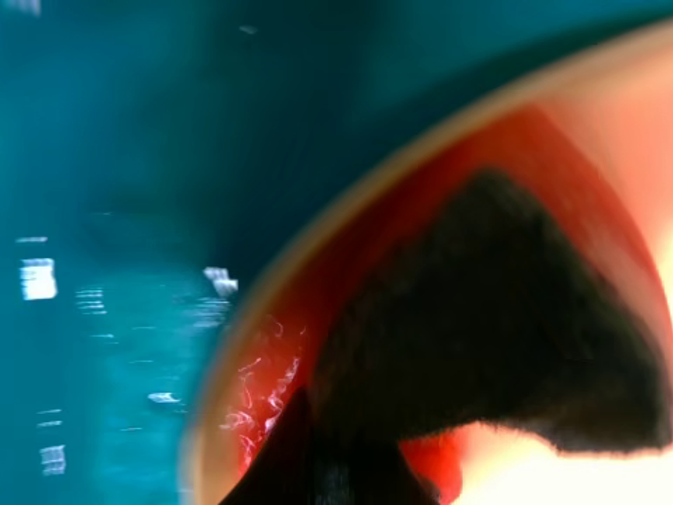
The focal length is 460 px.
- the point at x=297, y=25 observed depth: 67 mm.
- spatial distance the point at x=497, y=192 to the point at x=297, y=25: 42 mm.
- the point at x=547, y=55 camera distance: 73 mm.
- camera range to the point at x=49, y=417: 103 mm.
- distance from camera to the point at x=474, y=107: 76 mm.
- the point at x=550, y=65 depth from viewpoint: 73 mm.
